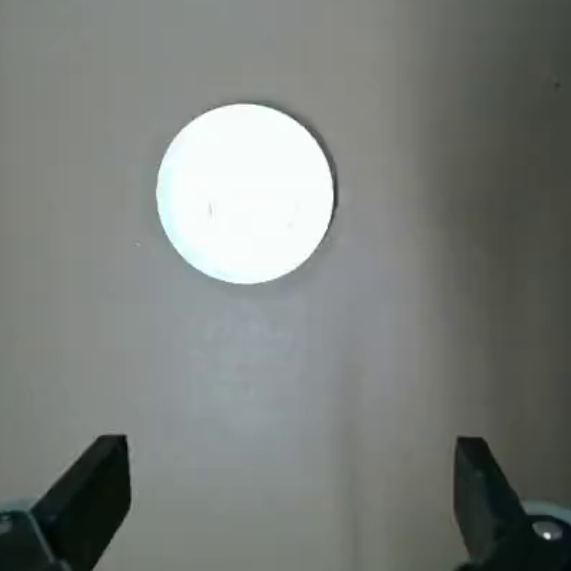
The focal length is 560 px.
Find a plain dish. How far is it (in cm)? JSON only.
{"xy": [246, 195], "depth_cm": 59.0}
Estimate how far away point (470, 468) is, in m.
0.123
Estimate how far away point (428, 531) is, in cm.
62.6
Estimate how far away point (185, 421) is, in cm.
62.6
